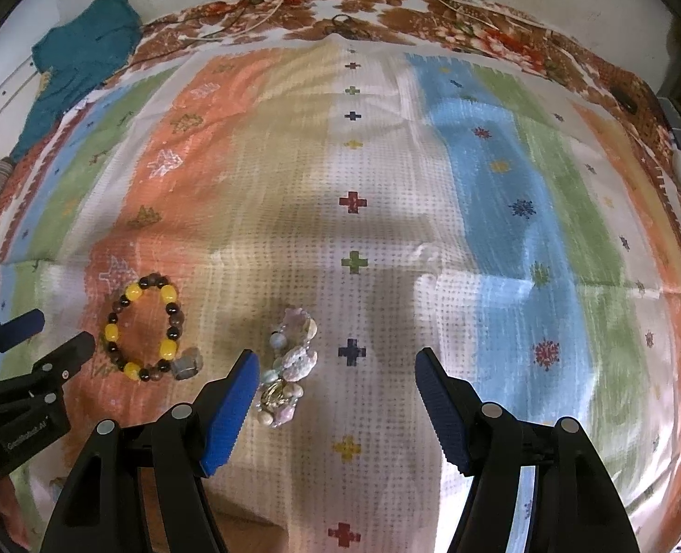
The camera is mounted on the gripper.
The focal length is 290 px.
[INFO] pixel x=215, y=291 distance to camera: 18.1 centimeters
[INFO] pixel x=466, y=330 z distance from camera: 16.7 centimeters
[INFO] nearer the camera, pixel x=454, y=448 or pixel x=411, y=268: pixel x=454, y=448
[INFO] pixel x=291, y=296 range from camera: 17.8 centimeters
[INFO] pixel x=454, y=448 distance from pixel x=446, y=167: 21.6 centimeters
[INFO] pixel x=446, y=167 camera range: 22.1 centimeters
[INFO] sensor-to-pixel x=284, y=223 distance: 19.6 centimeters
